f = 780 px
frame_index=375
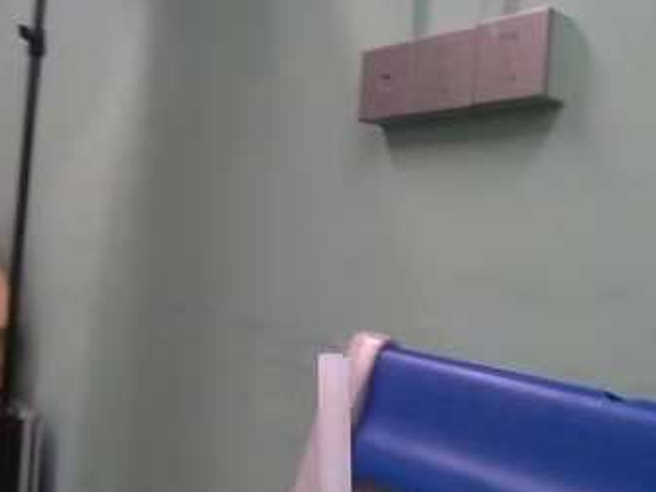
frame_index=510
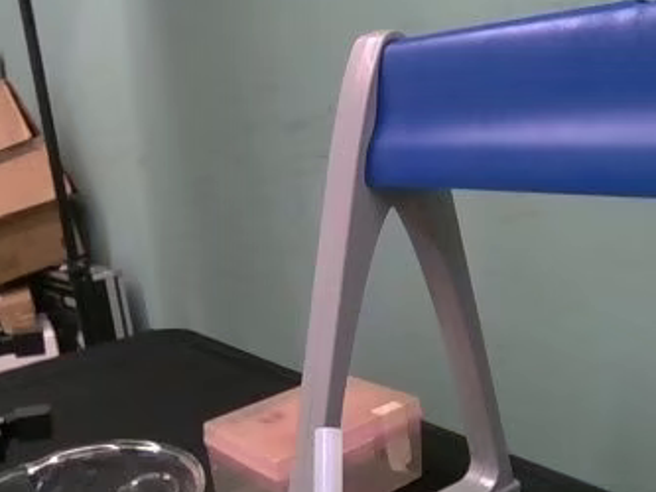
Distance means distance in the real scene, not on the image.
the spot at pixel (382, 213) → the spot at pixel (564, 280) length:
1.5 ft
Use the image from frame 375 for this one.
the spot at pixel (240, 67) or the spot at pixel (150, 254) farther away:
The spot at pixel (150, 254)
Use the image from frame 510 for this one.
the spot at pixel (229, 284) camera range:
4.6 ft
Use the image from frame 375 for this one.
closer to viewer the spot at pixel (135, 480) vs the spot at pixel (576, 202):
The spot at pixel (576, 202)
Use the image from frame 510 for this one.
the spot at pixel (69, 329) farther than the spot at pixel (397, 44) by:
4.5 ft
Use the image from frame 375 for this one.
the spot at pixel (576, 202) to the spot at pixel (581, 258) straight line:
0.2 ft
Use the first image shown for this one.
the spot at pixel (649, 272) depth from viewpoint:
2.3 ft
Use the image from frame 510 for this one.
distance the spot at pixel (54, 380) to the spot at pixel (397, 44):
1.8 ft
